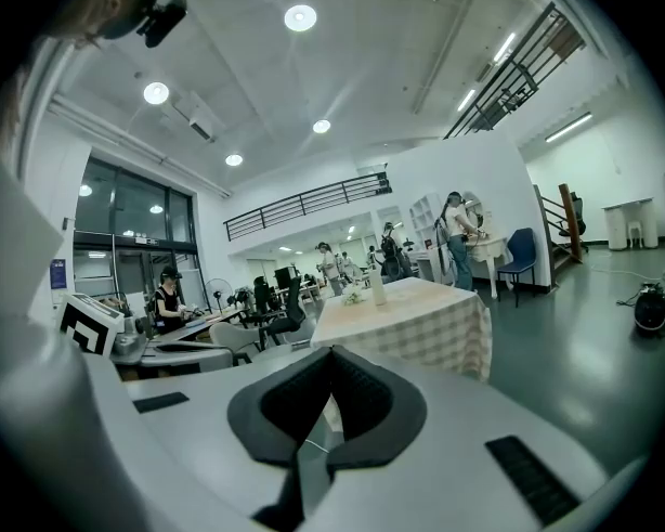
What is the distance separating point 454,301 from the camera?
0.551 metres

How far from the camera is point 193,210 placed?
4.297m

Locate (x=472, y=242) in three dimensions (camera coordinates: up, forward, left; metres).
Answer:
(0.359, 2.008, -2.107)

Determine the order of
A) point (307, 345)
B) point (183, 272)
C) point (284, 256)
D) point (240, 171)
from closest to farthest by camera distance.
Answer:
point (307, 345) < point (183, 272) < point (240, 171) < point (284, 256)

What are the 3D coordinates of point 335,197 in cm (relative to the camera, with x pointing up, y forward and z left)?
(231.9, 531.6, -9.1)

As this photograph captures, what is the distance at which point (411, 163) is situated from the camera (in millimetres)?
3362

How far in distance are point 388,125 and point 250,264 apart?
7698 millimetres

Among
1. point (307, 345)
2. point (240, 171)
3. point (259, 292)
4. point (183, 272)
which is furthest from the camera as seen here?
point (240, 171)

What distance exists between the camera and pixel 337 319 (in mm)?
767

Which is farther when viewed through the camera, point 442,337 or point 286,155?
point 286,155

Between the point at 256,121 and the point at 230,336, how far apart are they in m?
5.419

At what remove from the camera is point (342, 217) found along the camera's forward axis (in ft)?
17.039

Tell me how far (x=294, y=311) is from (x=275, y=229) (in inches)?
165.77

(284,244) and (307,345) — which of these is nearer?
(307,345)

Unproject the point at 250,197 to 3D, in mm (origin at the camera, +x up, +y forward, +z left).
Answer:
(2581, 5555, 3086)

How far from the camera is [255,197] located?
5.537 m

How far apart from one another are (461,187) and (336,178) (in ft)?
13.628

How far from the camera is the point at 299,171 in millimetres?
5436

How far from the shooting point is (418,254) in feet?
11.403

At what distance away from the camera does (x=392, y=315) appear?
630 millimetres

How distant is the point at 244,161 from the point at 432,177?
5764mm

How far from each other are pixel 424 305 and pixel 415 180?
3930mm

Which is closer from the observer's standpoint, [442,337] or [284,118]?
[442,337]
